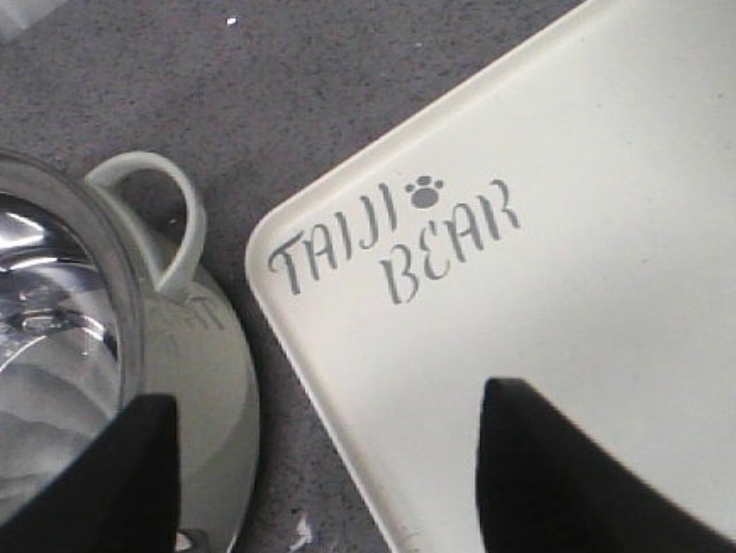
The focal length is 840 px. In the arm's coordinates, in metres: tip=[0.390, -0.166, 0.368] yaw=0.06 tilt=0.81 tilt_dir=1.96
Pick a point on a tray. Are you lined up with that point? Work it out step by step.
Tray: at (631, 223)
Where the gripper would land, going straight down: (519, 525)
Error right in the image ~ 0.066 m
Error up in the image ~ 0.140 m
Image right, in the arm's axes = (cos(yaw), sin(yaw)) = (cos(0.06), sin(0.06)) = (0.998, 0.060)
Image up, in the arm's axes = (-sin(yaw), cos(yaw)) = (-0.060, 0.998)
Move = error right * image right + error up * image up = 0.066 * (0.998, 0.060) + 0.140 * (-0.060, 0.998) = (0.057, 0.144) m
Target = tip + move = (0.390, -0.166) + (0.057, 0.144) = (0.447, -0.022) m
Distance to move = sqrt(0.057**2 + 0.144**2) = 0.155 m
Lined up (within 0.02 m)? 0.155 >= 0.02, so no
